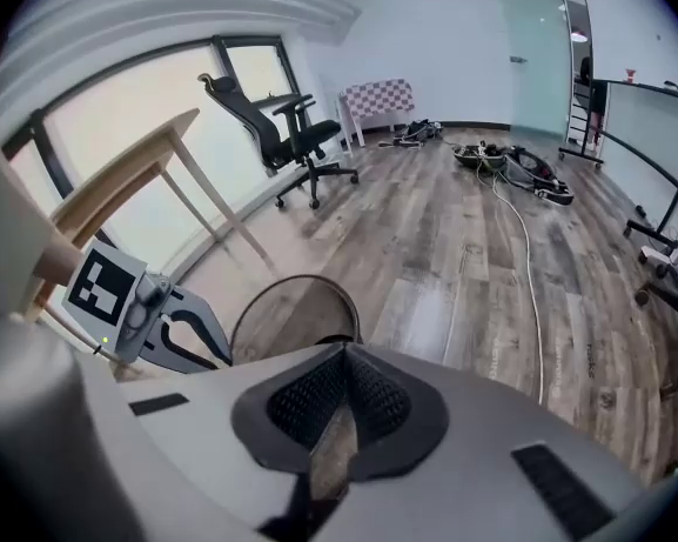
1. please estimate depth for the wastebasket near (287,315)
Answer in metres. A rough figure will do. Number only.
0.6
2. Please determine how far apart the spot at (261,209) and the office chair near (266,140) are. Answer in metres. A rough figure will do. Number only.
0.6
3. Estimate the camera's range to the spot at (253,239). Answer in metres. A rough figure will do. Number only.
0.9
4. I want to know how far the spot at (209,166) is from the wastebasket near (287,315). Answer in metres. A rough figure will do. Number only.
1.7
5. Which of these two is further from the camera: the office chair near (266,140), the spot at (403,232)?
office chair near (266,140)
